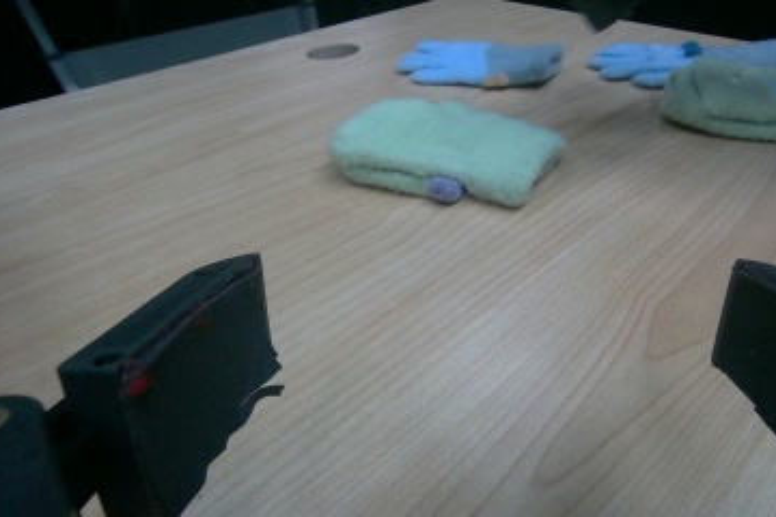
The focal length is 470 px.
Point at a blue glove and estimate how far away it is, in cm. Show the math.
Position in the image: (481, 61)
Edges: (399, 62), (559, 66)
Size in pixels = sqrt((559 - 399)**2 + (66 - 62)**2) = 160 px
Physical size ~ 12.8 cm
Depth = focal length * physical size / size in pixels = 470 * 12.8 / 160 = 37.6 cm
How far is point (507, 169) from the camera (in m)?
0.222
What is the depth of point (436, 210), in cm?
22.6
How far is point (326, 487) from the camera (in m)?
0.126
